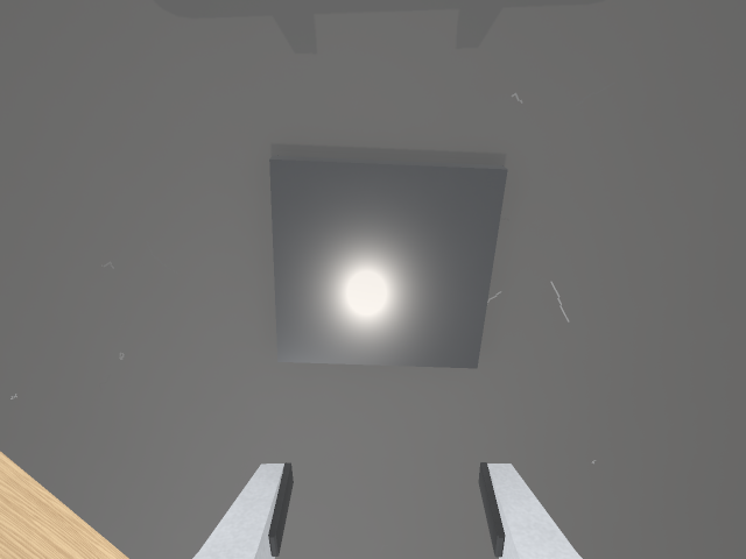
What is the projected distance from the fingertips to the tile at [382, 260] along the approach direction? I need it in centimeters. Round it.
13 centimeters.

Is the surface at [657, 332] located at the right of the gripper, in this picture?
Yes.

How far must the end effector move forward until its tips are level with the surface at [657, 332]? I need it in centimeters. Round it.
14 centimeters.

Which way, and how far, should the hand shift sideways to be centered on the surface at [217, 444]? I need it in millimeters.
Left: 94 millimeters.

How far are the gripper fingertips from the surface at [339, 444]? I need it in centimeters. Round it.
18 centimeters.

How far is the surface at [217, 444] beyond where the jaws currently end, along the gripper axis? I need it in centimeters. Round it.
13 centimeters.

